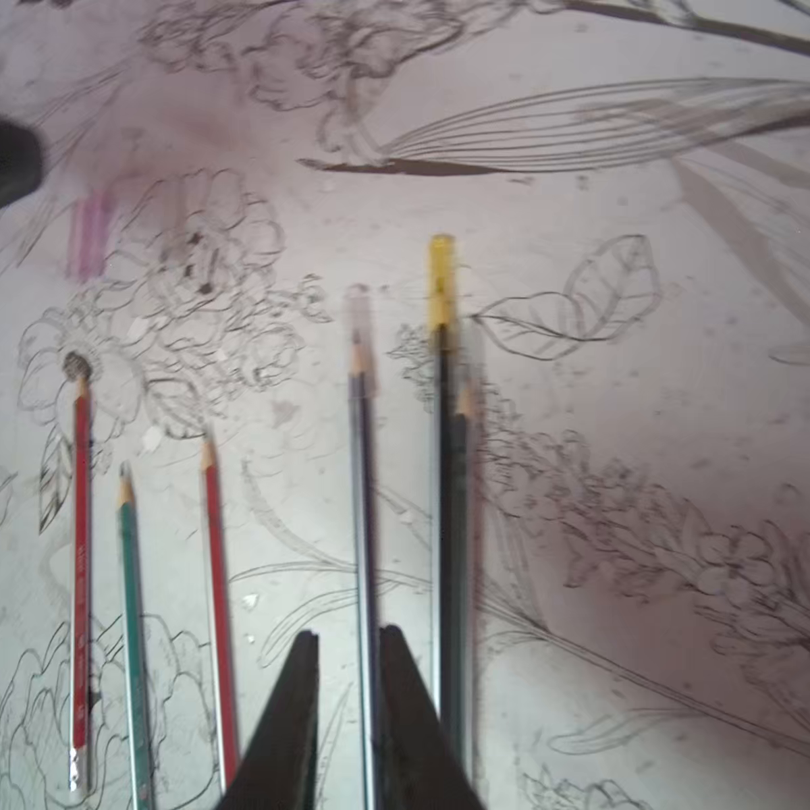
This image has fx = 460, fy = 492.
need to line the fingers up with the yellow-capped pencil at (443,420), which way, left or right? Right for the yellow-capped pencil at (443,420).
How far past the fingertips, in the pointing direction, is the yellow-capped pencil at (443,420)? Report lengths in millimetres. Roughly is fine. Looks like 95 mm.
